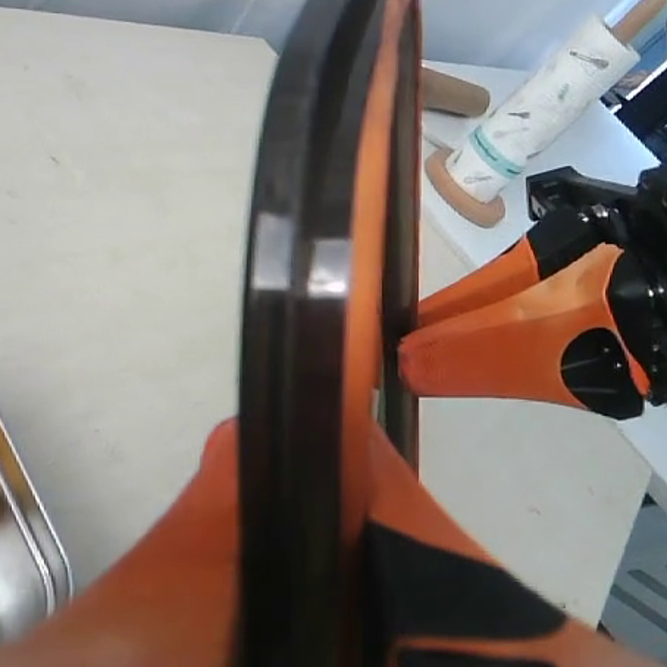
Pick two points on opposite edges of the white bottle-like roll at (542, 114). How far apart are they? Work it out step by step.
Real size ≈ 7.5 cm
Edges: (518, 89), (560, 132)
Size in pixels = √((560 − 518)² + (132 − 89)²) = 60 px
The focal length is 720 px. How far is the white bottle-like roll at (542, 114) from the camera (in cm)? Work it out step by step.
Distance from the camera = focal length × real size / size in pixels = 720 × 7.5 / 60 = 90.0 cm
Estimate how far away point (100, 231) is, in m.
0.536
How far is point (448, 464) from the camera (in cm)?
58.8
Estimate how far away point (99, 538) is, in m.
0.380
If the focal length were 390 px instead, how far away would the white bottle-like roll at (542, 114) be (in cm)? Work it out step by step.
Distance from the camera = focal length × real size / size in pixels = 390 × 7.5 / 60 = 48.8 cm
